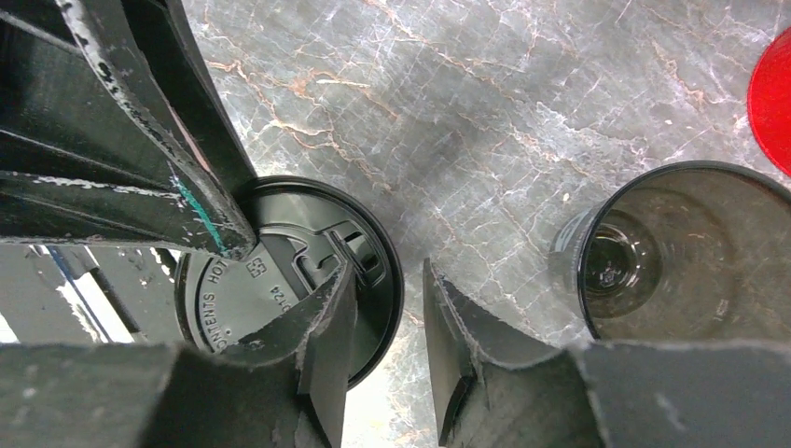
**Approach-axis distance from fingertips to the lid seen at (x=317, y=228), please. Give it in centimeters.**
About 1.3 cm

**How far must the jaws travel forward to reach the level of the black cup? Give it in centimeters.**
About 4.5 cm

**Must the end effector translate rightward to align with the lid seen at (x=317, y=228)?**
No

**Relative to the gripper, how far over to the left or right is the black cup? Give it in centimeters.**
Right by 15.6 cm

